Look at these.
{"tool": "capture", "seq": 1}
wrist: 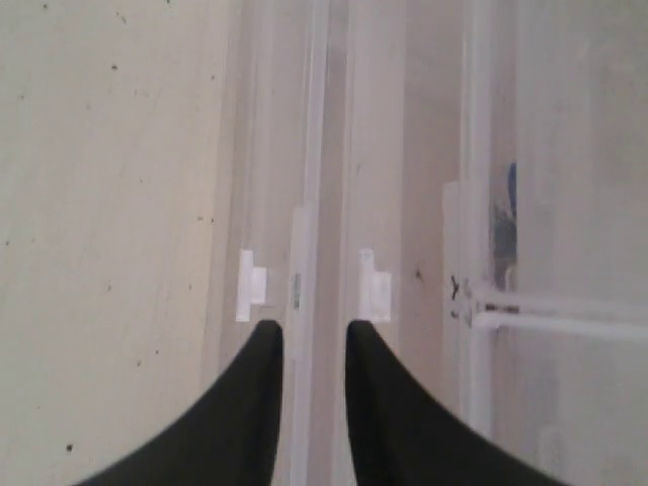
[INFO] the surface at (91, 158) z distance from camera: 8.4 inches
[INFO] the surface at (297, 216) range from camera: 10.6 inches
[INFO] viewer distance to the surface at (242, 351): 3.9 inches
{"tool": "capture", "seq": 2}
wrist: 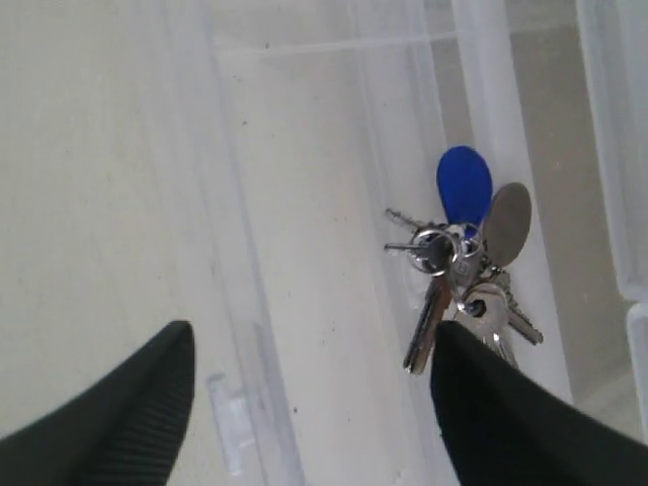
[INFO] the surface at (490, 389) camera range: 3.4 inches
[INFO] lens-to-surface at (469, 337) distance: 4.3 inches
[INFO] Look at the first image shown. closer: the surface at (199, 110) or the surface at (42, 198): the surface at (42, 198)
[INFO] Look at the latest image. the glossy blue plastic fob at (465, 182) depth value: 8.5 inches
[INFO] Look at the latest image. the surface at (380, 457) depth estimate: 11.7 inches
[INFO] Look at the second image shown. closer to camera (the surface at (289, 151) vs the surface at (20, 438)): the surface at (20, 438)
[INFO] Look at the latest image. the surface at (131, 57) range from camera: 9.4 inches
